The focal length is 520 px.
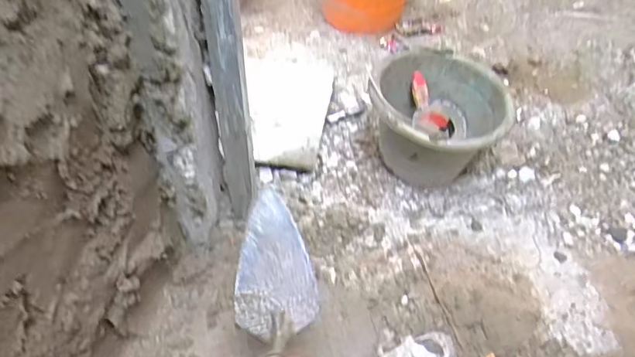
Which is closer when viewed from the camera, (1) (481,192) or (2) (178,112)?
(2) (178,112)

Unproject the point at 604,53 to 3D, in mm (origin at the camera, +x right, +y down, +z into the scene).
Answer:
(704, -307, 1266)

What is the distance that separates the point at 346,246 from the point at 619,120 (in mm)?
700

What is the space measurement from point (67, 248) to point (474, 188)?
0.683 m

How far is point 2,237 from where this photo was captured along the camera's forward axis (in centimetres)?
39.8

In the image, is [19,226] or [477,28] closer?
[19,226]

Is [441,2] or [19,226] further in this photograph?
[441,2]

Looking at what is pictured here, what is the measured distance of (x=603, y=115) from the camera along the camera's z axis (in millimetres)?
1112

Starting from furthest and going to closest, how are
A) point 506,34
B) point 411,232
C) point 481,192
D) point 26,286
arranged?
point 506,34
point 481,192
point 411,232
point 26,286

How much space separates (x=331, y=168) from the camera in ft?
3.119

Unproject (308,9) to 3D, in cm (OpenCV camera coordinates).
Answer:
(-2.3, -44.0, 134.2)

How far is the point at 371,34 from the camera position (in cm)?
125.6

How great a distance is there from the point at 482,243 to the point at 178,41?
556 mm

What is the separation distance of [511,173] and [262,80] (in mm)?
532

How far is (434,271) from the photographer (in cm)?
78.3

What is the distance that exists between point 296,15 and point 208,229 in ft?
2.432

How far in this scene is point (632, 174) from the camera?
97.2cm

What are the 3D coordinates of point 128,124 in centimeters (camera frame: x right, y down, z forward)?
(-20.2, -5.8, 55.2)

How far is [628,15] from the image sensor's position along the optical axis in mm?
1394

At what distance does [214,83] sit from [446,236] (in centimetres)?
43.7

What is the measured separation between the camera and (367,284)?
77.4 centimetres

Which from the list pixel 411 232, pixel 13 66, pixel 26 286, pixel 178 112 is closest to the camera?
pixel 13 66

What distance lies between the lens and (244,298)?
0.548 meters
